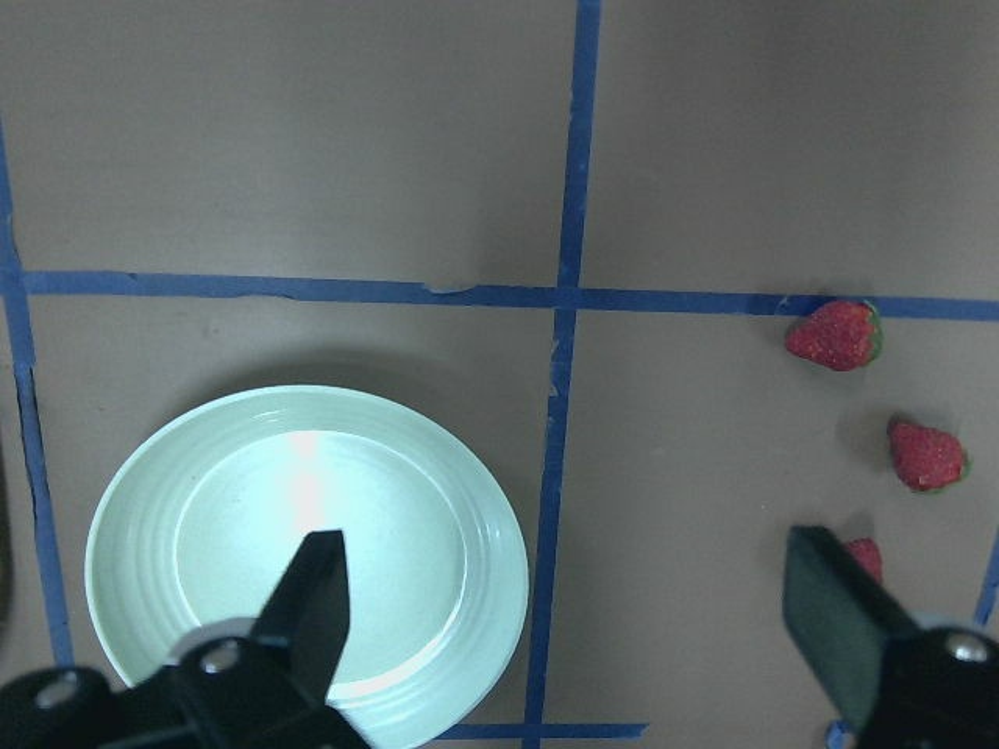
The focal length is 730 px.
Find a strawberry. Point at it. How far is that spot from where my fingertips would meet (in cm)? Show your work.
Where the fingertips would meet: pixel (564, 549), depth ≈ 15.9 cm
Strawberry: pixel (837, 336), depth ≈ 31.5 cm
Ahead = object depth - fingertip depth = 31.5 - 15.9 = 15.6 cm
Right of the fingertips ≈ 12.9 cm
Down from the fingertips ≈ -5.4 cm
Straight-line distance = √(ahead² + right² + down²) = √(15.6² + 12.9² + (-5.4)²) = 21.0 cm
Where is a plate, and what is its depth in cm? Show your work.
Position in the image: (203, 518)
Edges: (100, 501), (525, 609)
Apparent size = √((525 - 100)² + (609 - 501)²) = 439 px
Physical size ≈ 19.4 cm
Depth = focal length × physical size / apparent size = 730 × 19.4 / 439 = 32.3 cm
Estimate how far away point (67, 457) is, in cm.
33.3
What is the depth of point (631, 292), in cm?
32.8
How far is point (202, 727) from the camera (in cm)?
8.6
